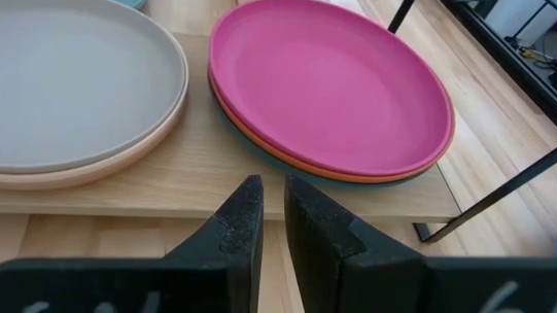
forward distance from the gripper tips along the approach axis to the pink plate @ (x=329, y=81): 19.3 centimetres
the pink plate @ (x=329, y=81) left or right of hand: right
